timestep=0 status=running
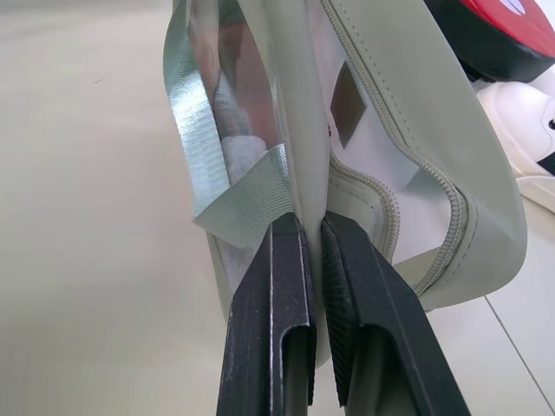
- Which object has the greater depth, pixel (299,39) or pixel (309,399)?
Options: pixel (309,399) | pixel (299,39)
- pixel (299,39)
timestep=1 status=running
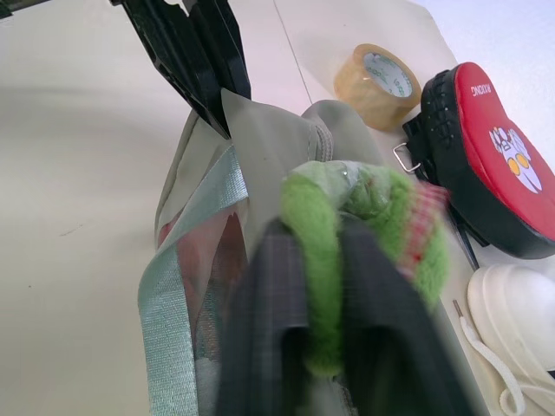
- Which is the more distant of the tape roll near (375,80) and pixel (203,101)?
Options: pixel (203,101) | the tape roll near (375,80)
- the tape roll near (375,80)
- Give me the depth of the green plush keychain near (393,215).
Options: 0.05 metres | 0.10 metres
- 0.10 metres
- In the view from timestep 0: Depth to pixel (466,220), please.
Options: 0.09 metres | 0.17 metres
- 0.09 metres
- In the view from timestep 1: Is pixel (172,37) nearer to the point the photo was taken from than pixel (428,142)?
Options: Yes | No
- Yes
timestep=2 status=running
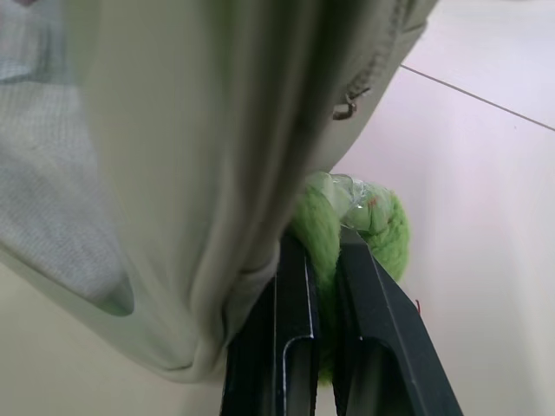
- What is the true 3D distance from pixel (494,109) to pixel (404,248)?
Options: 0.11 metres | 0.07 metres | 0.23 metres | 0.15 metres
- 0.15 metres
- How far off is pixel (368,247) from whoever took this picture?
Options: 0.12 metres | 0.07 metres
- 0.07 metres
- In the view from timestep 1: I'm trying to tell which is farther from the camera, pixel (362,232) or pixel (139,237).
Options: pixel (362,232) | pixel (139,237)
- pixel (139,237)
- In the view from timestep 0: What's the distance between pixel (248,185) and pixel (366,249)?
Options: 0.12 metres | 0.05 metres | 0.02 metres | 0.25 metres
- 0.05 metres
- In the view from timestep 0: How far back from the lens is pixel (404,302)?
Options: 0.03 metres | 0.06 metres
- 0.06 metres
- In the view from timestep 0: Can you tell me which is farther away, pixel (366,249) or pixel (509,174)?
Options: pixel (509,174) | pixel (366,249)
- pixel (509,174)
